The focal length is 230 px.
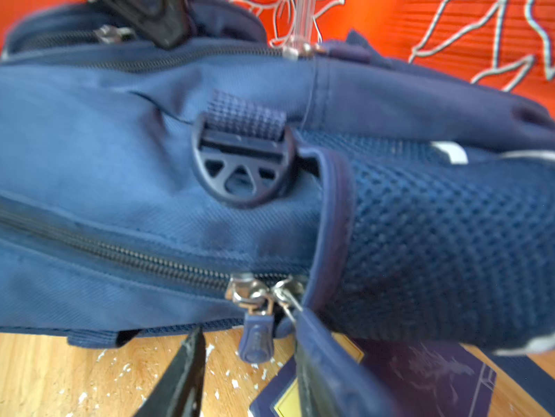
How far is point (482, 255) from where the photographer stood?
0.285 ft

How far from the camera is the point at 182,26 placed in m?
0.108

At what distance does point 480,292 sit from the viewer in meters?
0.090

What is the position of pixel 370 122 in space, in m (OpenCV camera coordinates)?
(0.039, -0.035, 0.104)

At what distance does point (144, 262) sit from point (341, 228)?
73 mm

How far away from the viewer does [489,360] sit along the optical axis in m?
0.256

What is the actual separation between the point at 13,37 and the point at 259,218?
0.151 m

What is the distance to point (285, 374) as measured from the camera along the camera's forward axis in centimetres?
19.8

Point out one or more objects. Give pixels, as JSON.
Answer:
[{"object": "mesh side pocket", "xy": [447, 253]}]

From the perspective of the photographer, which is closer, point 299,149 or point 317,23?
point 299,149

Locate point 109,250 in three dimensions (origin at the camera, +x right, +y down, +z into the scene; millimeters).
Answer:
(-66, 15, 84)

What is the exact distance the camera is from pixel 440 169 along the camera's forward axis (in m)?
0.091

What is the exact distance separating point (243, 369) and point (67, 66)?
0.809ft

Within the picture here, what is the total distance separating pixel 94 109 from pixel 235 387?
0.745ft

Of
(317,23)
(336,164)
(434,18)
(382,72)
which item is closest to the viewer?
(336,164)

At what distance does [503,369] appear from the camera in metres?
0.252

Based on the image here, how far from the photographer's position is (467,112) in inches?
4.33
